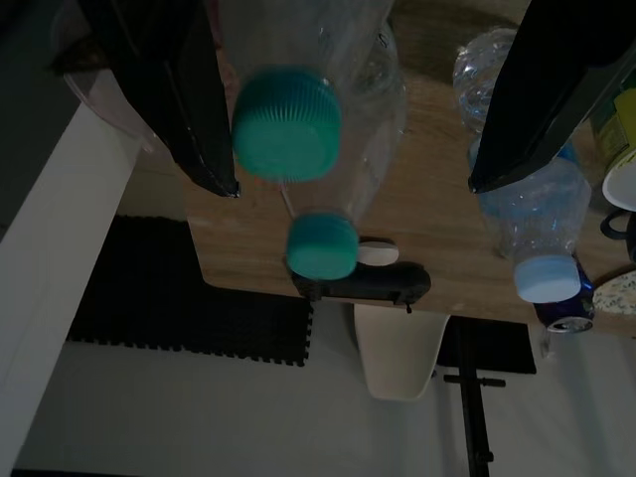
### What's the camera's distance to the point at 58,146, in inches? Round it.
14 inches

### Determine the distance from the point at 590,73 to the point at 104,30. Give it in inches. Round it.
3 inches

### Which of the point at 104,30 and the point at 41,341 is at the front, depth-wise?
the point at 104,30

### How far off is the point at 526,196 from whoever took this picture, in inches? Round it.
9 inches

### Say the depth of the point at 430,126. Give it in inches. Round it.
15 inches

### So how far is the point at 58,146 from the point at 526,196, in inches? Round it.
16 inches

